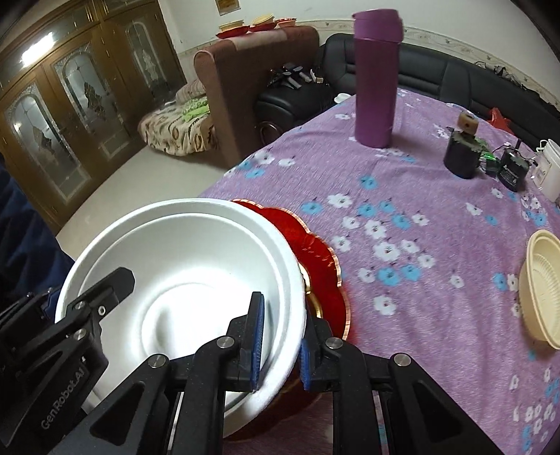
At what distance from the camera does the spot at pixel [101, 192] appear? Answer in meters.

about 1.988m

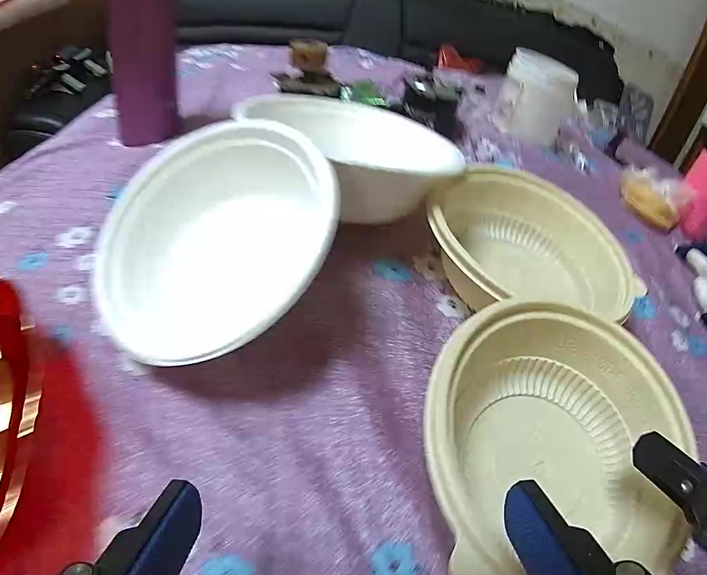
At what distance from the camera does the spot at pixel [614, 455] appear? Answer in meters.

about 0.183m

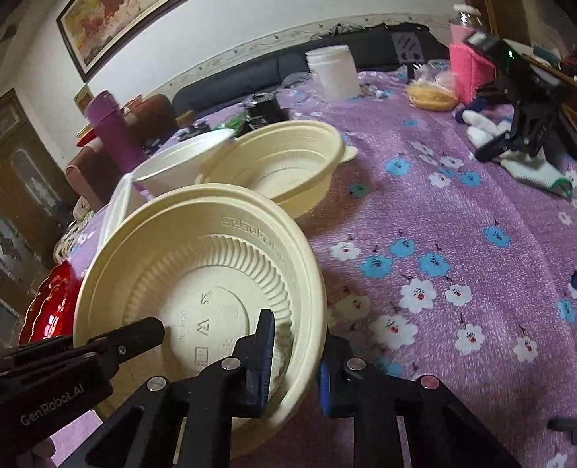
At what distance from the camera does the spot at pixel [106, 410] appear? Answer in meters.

about 0.077m

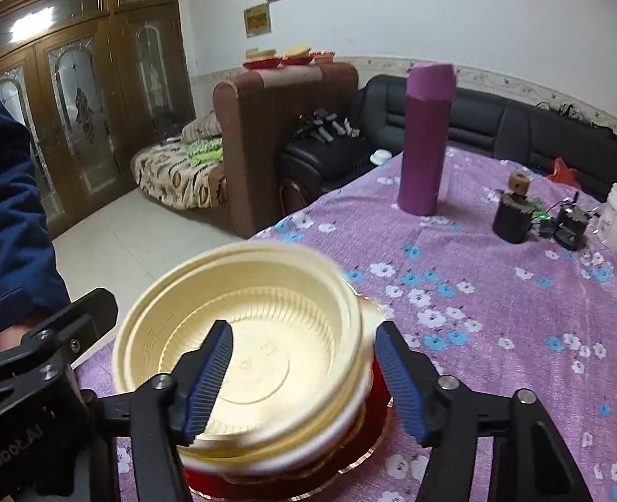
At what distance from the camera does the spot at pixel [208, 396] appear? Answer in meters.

about 0.083m

